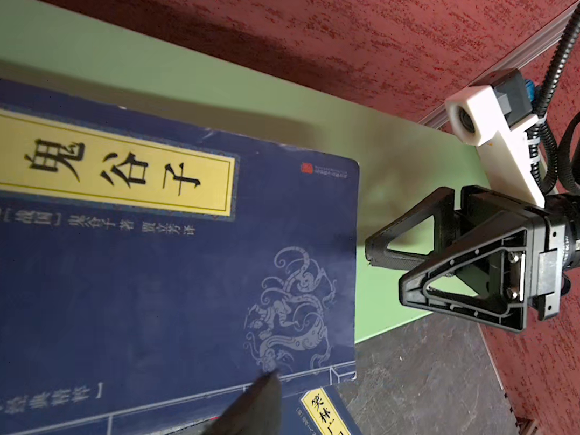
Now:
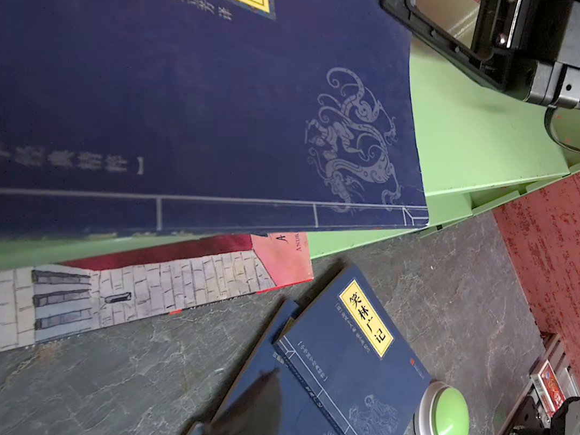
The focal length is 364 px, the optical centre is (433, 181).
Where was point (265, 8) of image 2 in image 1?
[226, 212]
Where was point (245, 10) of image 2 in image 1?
[208, 220]
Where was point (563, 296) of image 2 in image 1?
[538, 380]
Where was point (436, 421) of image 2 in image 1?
out of view
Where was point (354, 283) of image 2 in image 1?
[317, 384]
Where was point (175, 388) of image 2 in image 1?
out of view
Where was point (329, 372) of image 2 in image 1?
out of view
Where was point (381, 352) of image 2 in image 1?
out of view
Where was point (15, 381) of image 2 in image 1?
out of view
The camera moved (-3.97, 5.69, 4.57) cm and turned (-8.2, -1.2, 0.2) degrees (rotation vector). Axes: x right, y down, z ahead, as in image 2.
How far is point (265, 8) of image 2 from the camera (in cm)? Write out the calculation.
In image 1: (226, 212)
Lens distortion: small, but non-square pixels can throw off triangulation
Estimated depth ≈ 15.2 cm
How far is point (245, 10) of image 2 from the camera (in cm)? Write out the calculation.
In image 1: (208, 220)
Lens distortion: small, but non-square pixels can throw off triangulation
Estimated depth ≈ 14.5 cm
